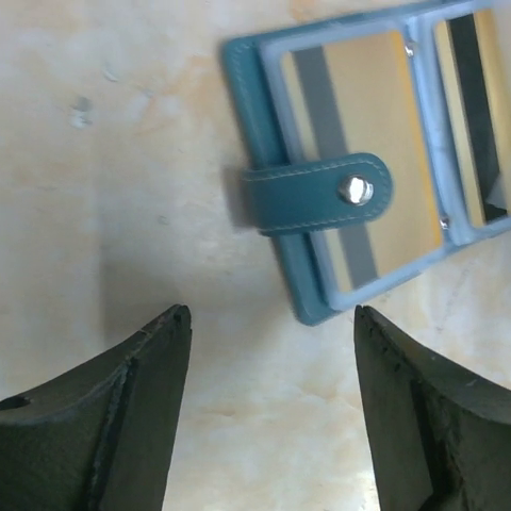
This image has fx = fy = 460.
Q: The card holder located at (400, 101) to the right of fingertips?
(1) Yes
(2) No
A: (1) Yes
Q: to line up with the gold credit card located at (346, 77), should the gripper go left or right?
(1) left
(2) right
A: (2) right
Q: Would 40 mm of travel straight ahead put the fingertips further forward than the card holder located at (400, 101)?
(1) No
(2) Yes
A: (1) No
